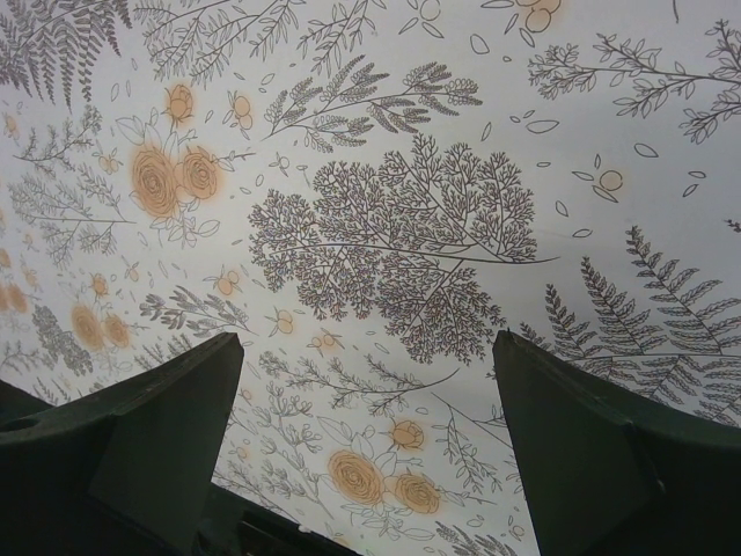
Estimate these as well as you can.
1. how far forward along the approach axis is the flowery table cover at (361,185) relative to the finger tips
90 millimetres
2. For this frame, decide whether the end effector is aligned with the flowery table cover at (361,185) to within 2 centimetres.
yes
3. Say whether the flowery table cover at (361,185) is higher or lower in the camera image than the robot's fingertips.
higher
